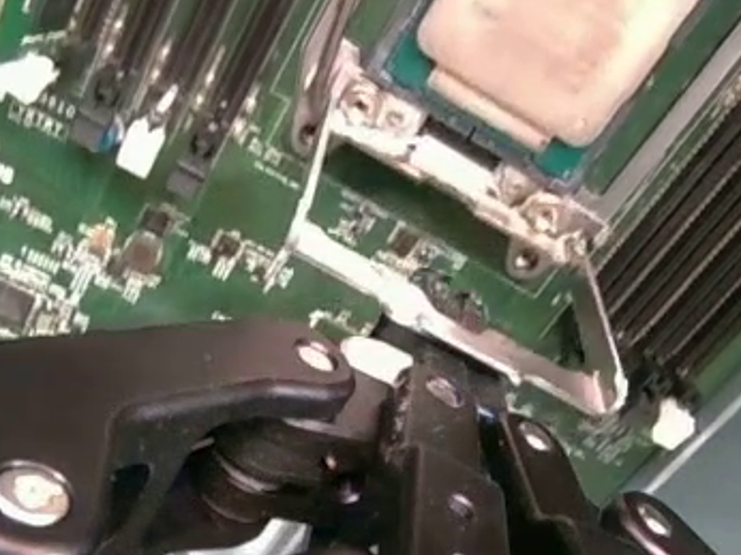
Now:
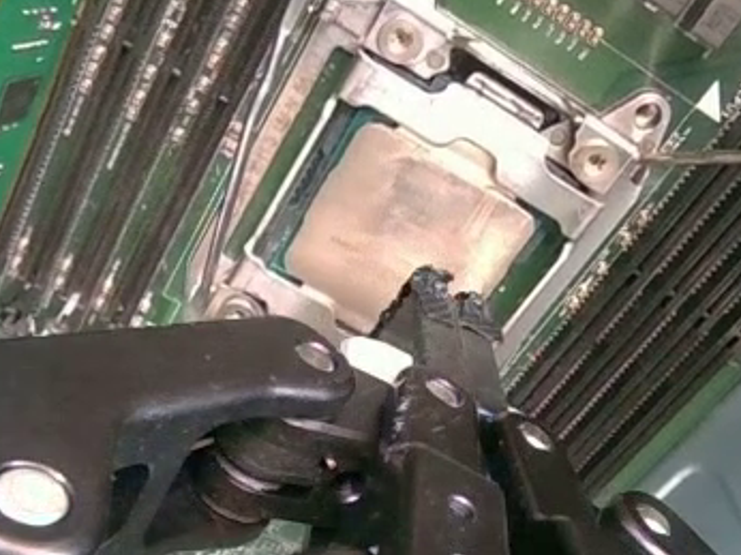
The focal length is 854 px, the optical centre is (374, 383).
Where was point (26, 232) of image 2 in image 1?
[121, 11]
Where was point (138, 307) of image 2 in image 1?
[242, 105]
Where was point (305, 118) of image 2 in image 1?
out of view
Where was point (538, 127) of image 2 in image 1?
out of view
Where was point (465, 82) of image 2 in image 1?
out of view
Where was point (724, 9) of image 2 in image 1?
out of view
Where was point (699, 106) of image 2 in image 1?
out of view
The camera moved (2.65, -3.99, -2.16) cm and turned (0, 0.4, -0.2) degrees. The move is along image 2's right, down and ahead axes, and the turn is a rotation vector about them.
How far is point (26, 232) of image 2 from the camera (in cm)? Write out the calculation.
Match in image 1: (121, 11)
Lens distortion: small
Without the rotation = (121, 11) rotated by (0, -0.4, 0.2) degrees = (116, 9)
Shift in y = 9 − 232 = -223 px
Pixels from centre = 9 − 383 = -374 px
Depth = (focal length × move down − pixels from centre × move ahead) / shift = (854 × (-3.99) − (-374) × (-2.16)) / (-223) = (-3407.46 − 807.84) / (-223) = -4215.3 / (-223) = 18.9 cm
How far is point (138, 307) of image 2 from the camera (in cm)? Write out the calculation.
Match in image 1: (242, 105)
Lens distortion: small
Without the rotation = (242, 105) rotated by (0, -0.4, 0.2) degrees = (237, 104)
Shift in y = 104 − 307 = -203 px
Pixels from centre = 104 − 383 = -279 px
Depth = (focal length × move down − pixels from centre × move ahead) / shift = (854 × (-3.99) − (-279) × (-2.16)) / (-203) = (-3407.46 − 602.64) / (-203) = -4010.1 / (-203) = 19.8 cm
